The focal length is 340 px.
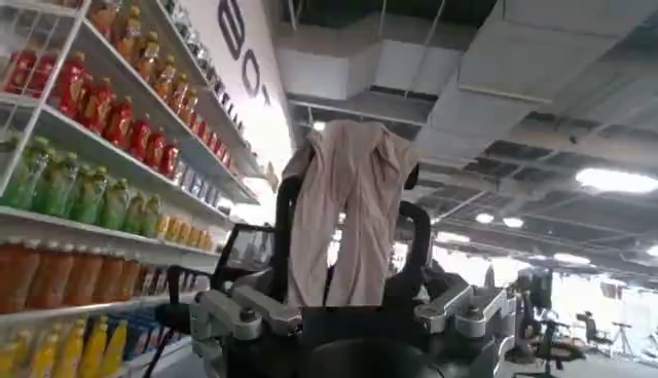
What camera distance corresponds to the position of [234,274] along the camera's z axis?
1.094m

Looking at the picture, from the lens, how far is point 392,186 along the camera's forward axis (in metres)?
0.638

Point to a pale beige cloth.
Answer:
[355, 206]

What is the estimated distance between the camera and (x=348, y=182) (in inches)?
24.52
